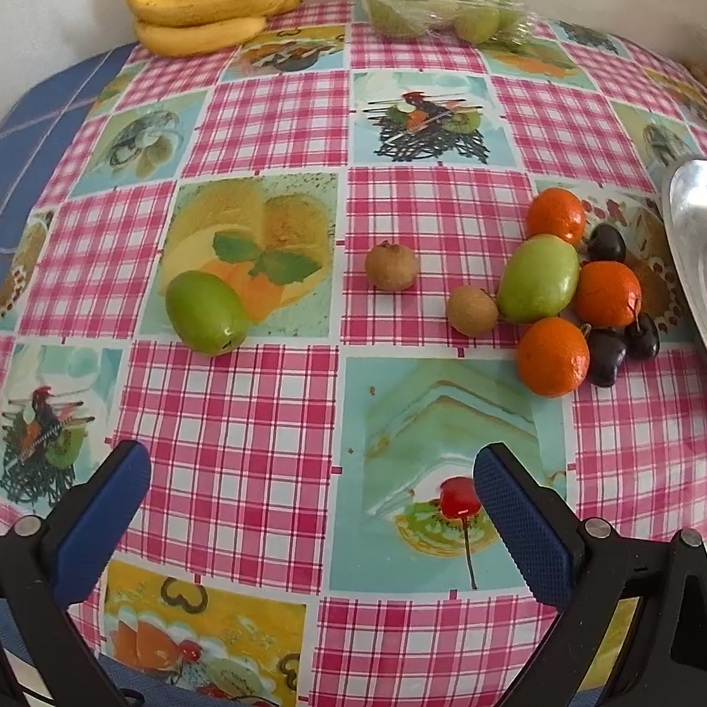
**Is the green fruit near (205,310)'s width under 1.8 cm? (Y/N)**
N

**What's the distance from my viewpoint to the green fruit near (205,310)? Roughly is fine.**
18 cm

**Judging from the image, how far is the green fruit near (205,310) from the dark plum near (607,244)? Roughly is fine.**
23 cm

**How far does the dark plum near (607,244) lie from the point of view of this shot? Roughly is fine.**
17 cm

